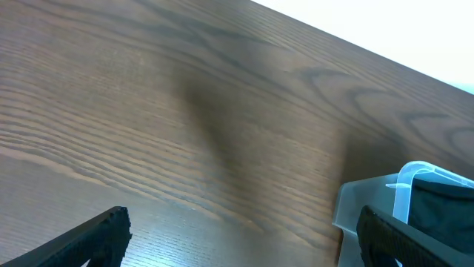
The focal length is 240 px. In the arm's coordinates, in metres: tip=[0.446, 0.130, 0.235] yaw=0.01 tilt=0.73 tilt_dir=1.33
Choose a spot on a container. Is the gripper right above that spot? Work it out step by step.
Container: pixel (382, 192)
Spot straight below the gripper: (199, 200)
Gap right in the image: about 0.196 m
Gap up in the image: about 0.011 m
Image right, in the arm's axes = (cos(yaw), sin(yaw)) = (cos(0.01), sin(0.01)) = (1.000, 0.010)
Image up, in the arm's axes = (-sin(yaw), cos(yaw)) = (-0.010, 1.000)
Move = gap right * image right + gap up * image up = 0.196 * (1.000, 0.010) + 0.011 * (-0.010, 1.000) = (0.196, 0.013) m
New position = tip + move = (0.446, 0.130) + (0.196, 0.013) = (0.642, 0.143) m
Distance to move = sqrt(0.196^2 + 0.013^2) = 0.196 m
Lined up (within 0.02 m)? 0.196 >= 0.02, so no
